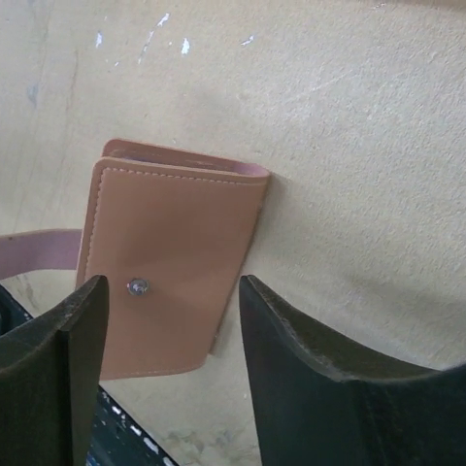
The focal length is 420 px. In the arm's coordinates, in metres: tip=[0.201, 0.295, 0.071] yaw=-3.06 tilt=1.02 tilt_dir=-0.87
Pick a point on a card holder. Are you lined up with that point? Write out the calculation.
Card holder: at (176, 215)
Going straight down, the gripper lands at: (266, 260)
Offset right in the image: about -0.017 m
Offset up in the image: about 0.022 m
Image right, in the arm's axes = (cos(yaw), sin(yaw)) = (cos(-3.06), sin(-3.06)) = (-0.997, -0.082)
Image up, in the arm's axes = (-sin(yaw), cos(yaw)) = (0.082, -0.997)
Move = offset right * image right + offset up * image up = -0.017 * (-0.997, -0.082) + 0.022 * (0.082, -0.997) = (0.019, -0.021) m
New position = tip + move = (0.201, 0.295) + (0.019, -0.021) = (0.220, 0.274) m
Length of the move = sqrt(0.019^2 + (-0.021)^2) = 0.028 m
Lined up (within 0.02 m)? 0.028 >= 0.02, so no
